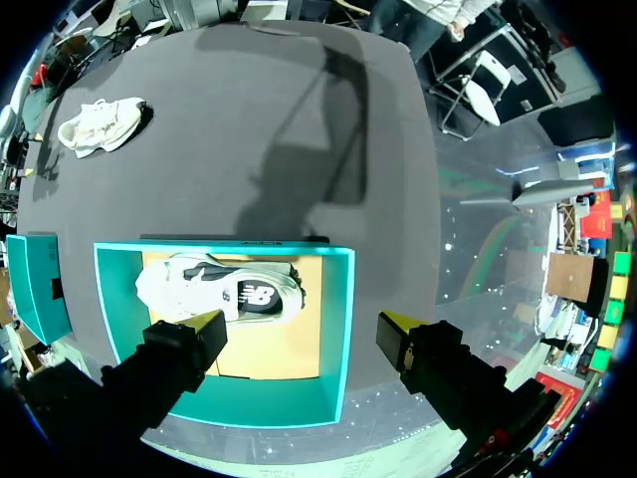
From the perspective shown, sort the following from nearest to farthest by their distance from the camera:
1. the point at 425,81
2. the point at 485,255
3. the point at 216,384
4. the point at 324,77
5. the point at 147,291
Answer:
the point at 147,291 < the point at 216,384 < the point at 324,77 < the point at 425,81 < the point at 485,255

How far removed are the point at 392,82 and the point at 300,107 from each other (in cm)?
26.7

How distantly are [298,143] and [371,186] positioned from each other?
164 millimetres

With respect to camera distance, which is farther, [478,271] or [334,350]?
[478,271]

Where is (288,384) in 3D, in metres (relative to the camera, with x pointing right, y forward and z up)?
(-0.048, 0.350, -0.296)

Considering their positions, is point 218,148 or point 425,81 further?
point 425,81

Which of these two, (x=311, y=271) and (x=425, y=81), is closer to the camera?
(x=311, y=271)

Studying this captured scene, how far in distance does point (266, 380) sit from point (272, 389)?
1.20 inches

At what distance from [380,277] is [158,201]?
464 mm

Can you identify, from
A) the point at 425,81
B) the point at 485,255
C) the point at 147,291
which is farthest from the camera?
the point at 485,255

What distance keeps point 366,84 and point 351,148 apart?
19.2 cm

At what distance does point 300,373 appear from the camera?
37.2 centimetres

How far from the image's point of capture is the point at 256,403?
284 mm

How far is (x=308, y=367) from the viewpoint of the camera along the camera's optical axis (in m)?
0.376

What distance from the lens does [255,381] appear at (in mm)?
347

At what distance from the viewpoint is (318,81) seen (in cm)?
36.7

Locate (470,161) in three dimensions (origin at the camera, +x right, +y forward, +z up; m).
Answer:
(1.415, 1.395, 0.683)

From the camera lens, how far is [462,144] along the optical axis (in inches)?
54.08

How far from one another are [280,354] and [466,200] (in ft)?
5.817

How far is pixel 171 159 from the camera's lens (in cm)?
32.5

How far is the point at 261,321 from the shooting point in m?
0.271

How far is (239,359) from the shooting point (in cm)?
35.1

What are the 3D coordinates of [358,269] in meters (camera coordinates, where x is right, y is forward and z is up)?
(0.090, 0.394, -0.059)
